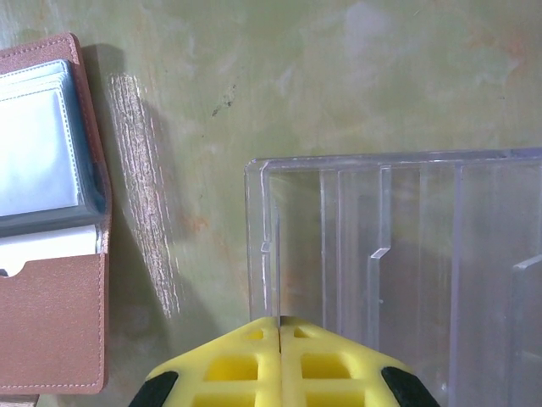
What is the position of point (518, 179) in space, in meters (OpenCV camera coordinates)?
(0.091, -0.009, 0.121)

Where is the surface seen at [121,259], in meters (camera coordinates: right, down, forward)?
(-0.073, 0.027, 0.159)

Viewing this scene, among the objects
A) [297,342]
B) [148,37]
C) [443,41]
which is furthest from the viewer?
[148,37]

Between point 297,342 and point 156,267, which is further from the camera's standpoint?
point 156,267

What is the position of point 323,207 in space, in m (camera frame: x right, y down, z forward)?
(0.020, 0.001, 0.136)

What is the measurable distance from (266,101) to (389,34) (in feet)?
0.18

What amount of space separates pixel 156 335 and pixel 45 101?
118mm

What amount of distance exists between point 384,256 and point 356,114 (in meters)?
0.06

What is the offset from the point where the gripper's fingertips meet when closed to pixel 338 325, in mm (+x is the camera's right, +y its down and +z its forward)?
(26, 15, 46)

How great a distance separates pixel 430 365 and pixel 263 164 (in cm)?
10.7

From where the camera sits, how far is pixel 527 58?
117mm

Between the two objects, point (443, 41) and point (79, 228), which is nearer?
point (443, 41)

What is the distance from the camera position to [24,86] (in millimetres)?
145

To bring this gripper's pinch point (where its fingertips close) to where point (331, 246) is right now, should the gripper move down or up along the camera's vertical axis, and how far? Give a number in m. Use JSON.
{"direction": "up", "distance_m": 0.019}

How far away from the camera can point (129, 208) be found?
0.15 meters

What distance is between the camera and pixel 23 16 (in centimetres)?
15.6

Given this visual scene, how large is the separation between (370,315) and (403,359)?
22 mm

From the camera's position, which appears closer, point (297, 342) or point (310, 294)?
point (297, 342)

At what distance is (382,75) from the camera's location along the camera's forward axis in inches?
5.01

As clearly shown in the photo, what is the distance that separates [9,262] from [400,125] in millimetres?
187

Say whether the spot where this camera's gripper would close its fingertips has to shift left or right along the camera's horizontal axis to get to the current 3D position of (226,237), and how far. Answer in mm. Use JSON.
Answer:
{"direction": "left", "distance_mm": 23}

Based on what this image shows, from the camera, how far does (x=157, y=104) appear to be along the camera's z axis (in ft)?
0.48

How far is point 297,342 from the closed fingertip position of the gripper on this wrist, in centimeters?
2.0

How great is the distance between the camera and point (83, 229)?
0.490 ft

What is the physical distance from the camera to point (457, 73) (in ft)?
0.40

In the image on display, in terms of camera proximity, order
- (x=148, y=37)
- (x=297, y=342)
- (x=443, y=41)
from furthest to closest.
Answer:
(x=148, y=37) → (x=443, y=41) → (x=297, y=342)

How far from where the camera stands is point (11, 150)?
14.8 centimetres
